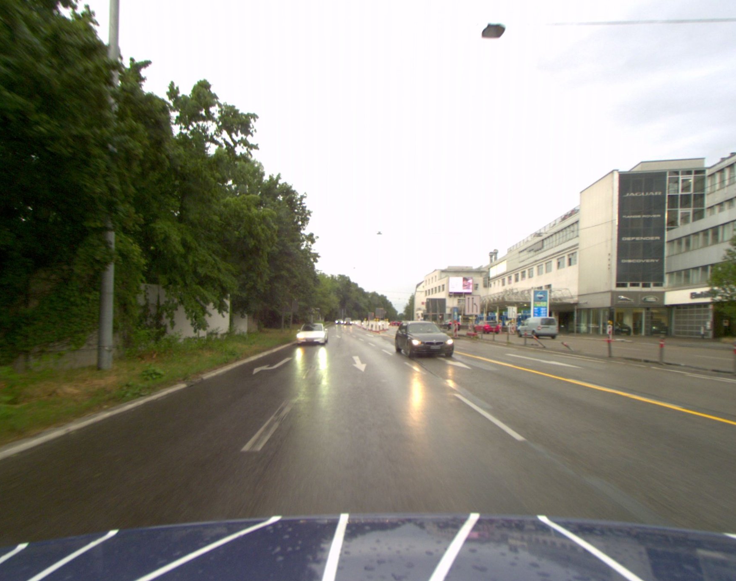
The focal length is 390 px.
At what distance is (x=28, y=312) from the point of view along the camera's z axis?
9198 millimetres

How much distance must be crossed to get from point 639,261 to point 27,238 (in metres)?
53.7

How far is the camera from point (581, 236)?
54.2 meters

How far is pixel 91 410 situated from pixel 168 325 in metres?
11.4

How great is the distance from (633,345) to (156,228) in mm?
27127

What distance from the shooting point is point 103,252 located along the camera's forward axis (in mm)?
8374

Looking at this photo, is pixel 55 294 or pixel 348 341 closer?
pixel 55 294

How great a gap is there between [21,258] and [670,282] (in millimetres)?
55754

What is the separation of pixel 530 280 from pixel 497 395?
71637 millimetres

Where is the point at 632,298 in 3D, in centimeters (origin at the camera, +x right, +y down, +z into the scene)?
(2982, 115, 4582)

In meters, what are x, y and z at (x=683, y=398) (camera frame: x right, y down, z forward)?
(6.32, 2.20, 8.02)

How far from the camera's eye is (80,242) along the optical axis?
847 cm

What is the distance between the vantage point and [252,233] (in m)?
19.9

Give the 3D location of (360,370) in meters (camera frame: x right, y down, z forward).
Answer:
(-0.27, 2.62, 12.32)

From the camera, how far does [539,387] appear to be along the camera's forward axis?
9.01 meters

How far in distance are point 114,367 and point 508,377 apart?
10722 millimetres

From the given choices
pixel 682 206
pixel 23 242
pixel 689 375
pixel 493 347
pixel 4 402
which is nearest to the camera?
pixel 4 402

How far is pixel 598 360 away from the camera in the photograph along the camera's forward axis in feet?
49.1

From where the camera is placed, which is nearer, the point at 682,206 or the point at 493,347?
the point at 493,347

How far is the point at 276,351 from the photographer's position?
1982cm

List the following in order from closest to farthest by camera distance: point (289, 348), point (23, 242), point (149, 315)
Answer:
1. point (23, 242)
2. point (149, 315)
3. point (289, 348)

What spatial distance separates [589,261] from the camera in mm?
51975

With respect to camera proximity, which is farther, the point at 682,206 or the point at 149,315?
the point at 682,206
